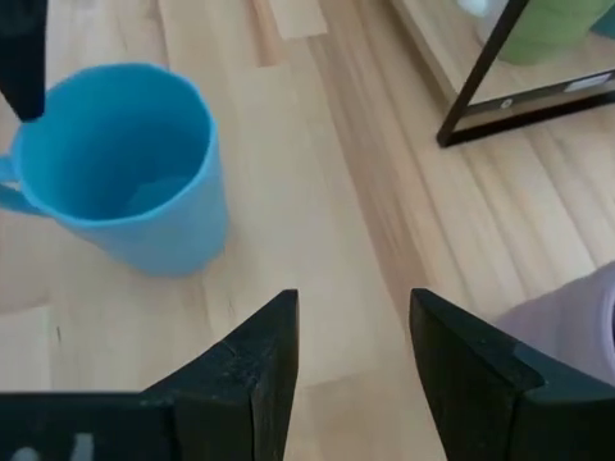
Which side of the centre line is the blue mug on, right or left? left
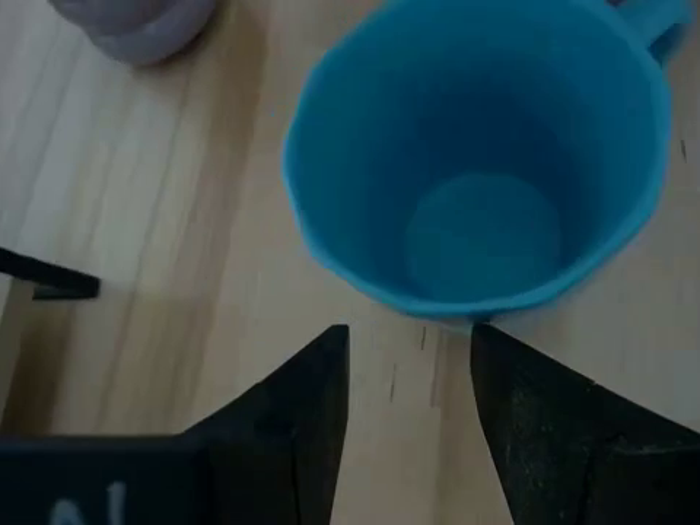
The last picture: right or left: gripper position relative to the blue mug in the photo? left
